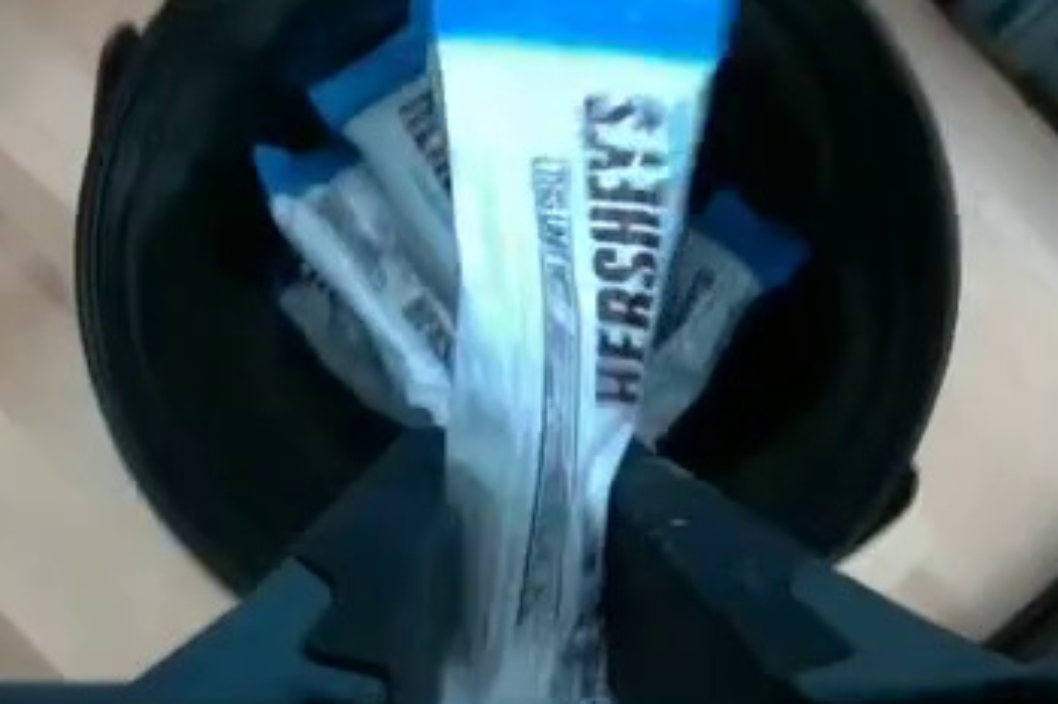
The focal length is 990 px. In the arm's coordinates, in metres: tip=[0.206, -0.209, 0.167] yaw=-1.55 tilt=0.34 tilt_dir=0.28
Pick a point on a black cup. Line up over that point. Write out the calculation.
Black cup: pixel (134, 237)
Going straight down, the gripper lands at: (540, 483)
Gap right in the image ≈ -0.074 m
Gap up in the image ≈ 0.031 m
Image right, in the arm's axes = (cos(yaw), sin(yaw)) = (cos(-1.55), sin(-1.55)) = (0.021, -1.000)
Image up, in the arm's axes = (-sin(yaw), cos(yaw)) = (1.000, 0.021)
Move = gap right × image right + gap up × image up = -0.074 × (0.021, -1.000) + 0.031 × (1.000, 0.021) = (0.029, 0.075) m
Target = tip + move = (0.206, -0.209) + (0.029, 0.075) = (0.235, -0.134) m
Distance to move = √(0.029² + 0.075²) = 0.080 m
Already lined up (within 0.02 m)? 0.080 ≥ 0.02, so no
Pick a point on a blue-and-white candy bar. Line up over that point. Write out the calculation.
Blue-and-white candy bar: pixel (554, 237)
Going straight down, the gripper lands at: (540, 483)
Gap right in the image ≈ 0.002 m
Gap up in the image ≈ 0.026 m
Image right, in the arm's axes = (cos(yaw), sin(yaw)) = (cos(-1.55), sin(-1.55)) = (0.021, -1.000)
Image up, in the arm's axes = (-sin(yaw), cos(yaw)) = (1.000, 0.021)
Move = gap right × image right + gap up × image up = 0.002 × (0.021, -1.000) + 0.026 × (1.000, 0.021) = (0.026, -0.001) m
Target = tip + move = (0.206, -0.209) + (0.026, -0.001) = (0.232, -0.210) m
Distance to move = √(0.026² + (-0.001)²) = 0.026 m
Already lined up (within 0.02 m)? 0.026 ≥ 0.02, so no
